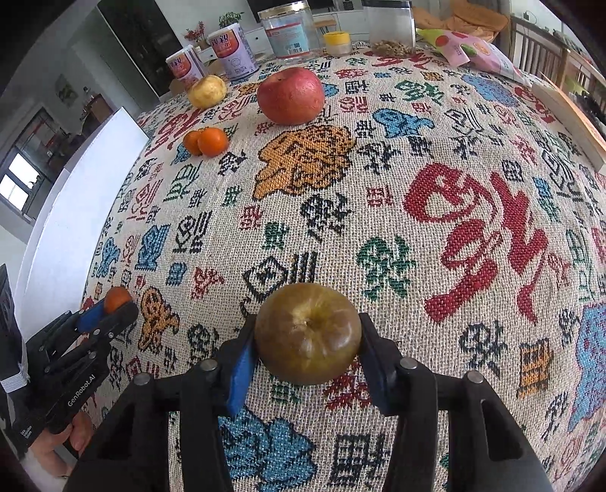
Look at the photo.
> Need depth of point 145,251 from the camera.
a: 0.84 m
b: 0.40 m
c: 0.19 m
d: 1.76 m
c: 0.19 m
> Can you estimate how far point 286,321 is from point 145,251?
a: 0.19 m
b: 0.06 m
c: 0.10 m
a: 0.19 m
> Point 404,253 — depth?
a: 0.09 m
b: 0.06 m
c: 0.13 m
d: 0.04 m
c: 0.13 m
> Estimate the depth separation of point 139,279 relative to point 374,198.
a: 0.03 m
b: 0.05 m
a: 0.03 m
